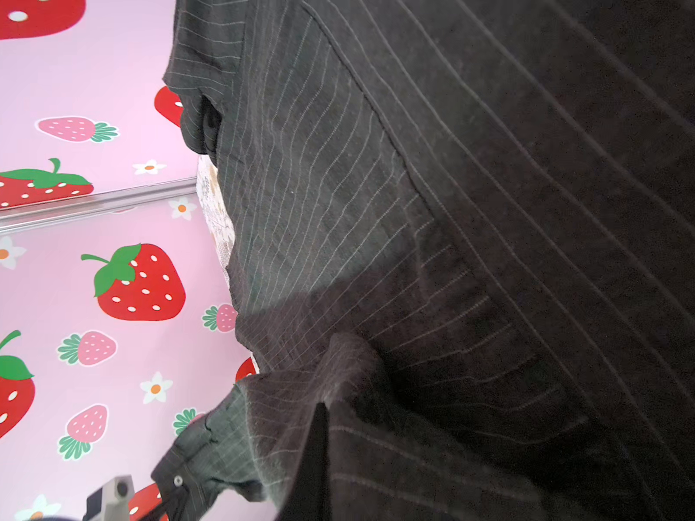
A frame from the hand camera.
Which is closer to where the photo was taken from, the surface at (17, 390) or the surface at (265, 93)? the surface at (265, 93)
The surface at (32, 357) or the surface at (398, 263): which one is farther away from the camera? the surface at (32, 357)
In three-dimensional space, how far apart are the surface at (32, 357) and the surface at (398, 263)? 77.5 centimeters
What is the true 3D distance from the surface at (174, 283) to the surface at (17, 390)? 32.1 centimeters
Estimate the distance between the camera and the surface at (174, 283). 68.4 centimeters
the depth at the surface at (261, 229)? 31.0 centimeters
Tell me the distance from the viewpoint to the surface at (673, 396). 8.4 centimeters
